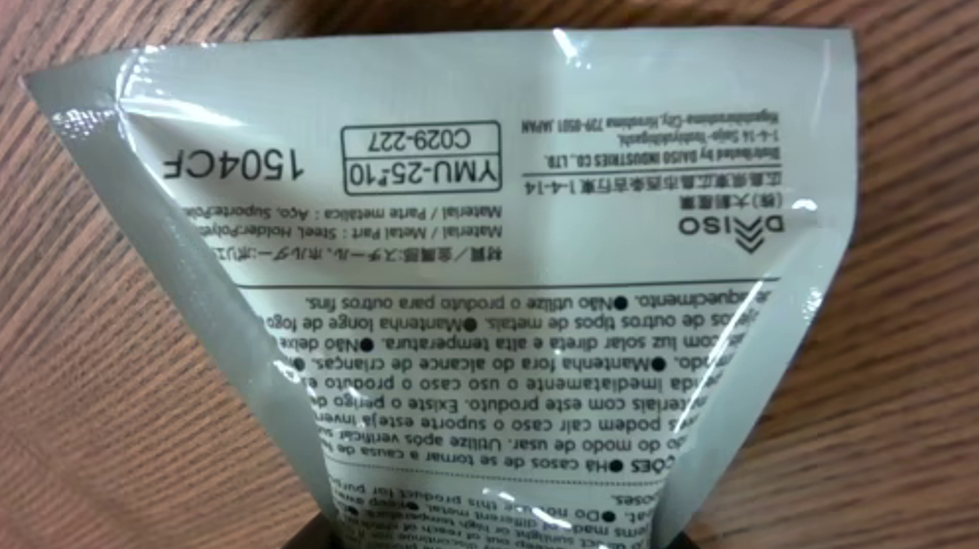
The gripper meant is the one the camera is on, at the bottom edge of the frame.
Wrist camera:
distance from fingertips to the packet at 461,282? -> 4.6 centimetres
